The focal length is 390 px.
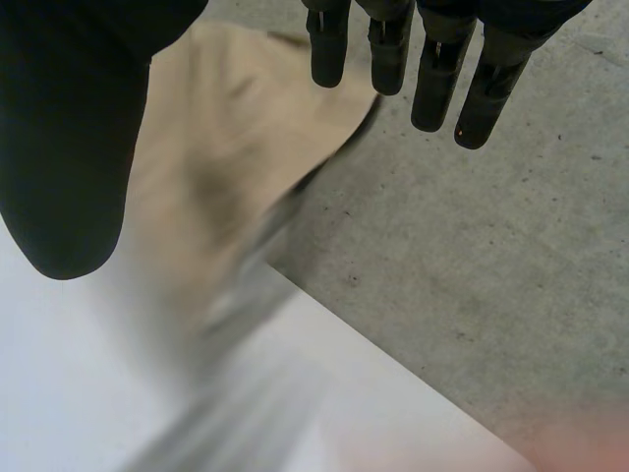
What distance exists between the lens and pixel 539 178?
1.932ft

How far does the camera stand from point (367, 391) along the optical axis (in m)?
0.546

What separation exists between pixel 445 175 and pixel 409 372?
0.345m

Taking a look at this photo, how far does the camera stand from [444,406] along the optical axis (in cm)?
64.6

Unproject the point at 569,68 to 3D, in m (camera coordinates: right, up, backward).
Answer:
(0.377, 0.240, -0.559)

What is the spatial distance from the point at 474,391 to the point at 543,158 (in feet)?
1.308

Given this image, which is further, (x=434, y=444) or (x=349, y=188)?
(x=349, y=188)

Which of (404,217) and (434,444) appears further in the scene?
(404,217)

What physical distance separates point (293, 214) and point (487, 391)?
1.494 feet

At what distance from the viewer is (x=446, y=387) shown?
2.201 feet

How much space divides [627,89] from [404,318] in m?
0.472

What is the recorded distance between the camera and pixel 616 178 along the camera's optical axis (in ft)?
1.829

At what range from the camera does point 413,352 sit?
0.683 meters

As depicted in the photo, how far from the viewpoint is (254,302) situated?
1.975 feet

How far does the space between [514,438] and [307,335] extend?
399 millimetres

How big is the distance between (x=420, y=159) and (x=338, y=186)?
0.478 feet

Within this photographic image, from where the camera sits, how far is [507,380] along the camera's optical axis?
638mm

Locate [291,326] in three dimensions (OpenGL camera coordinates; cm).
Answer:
(-3.0, -14.5, -59.6)

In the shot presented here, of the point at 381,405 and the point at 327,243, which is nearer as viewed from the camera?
the point at 381,405

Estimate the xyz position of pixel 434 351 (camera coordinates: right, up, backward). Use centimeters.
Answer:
(21.5, -20.6, -67.1)

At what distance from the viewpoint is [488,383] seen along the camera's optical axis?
649 millimetres
